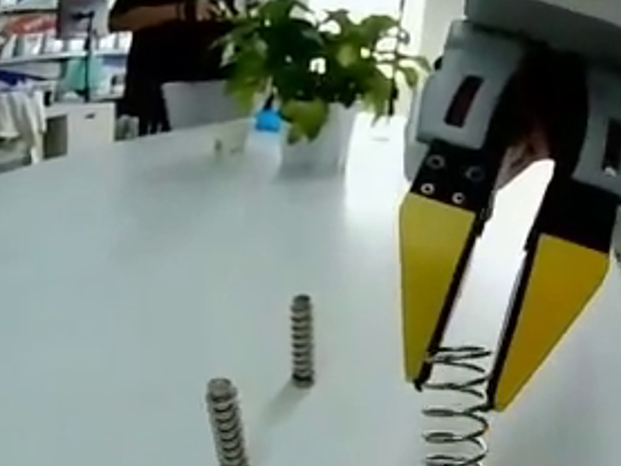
Q1. Give me the depth of pixel [119, 234]. Use a full sentence.
A1. Measured from the camera, pixel [119, 234] is 0.551 metres away.

Q2. Looking at this photo, is pixel [142, 426] or pixel [70, 294] farther from where the picture was taken? Use a full sentence.
A2. Between pixel [142, 426] and pixel [70, 294], the greater distance from the camera belongs to pixel [70, 294].

Q3. Distance from camera: which is greater, pixel [256, 191] or pixel [494, 301]? Use a full sentence.
A3. Out of pixel [256, 191] and pixel [494, 301], the one further from the camera is pixel [256, 191].

Q4. Need depth of pixel [377, 175] from the camera. Use a full sentence.
A4. From the viewpoint of this photo, pixel [377, 175] is 0.866 metres away.

Q5. How far is pixel [70, 178] from where the picture was taken? Use a full sentence.
A5. From the viewpoint of this photo, pixel [70, 178] is 0.845 metres away.

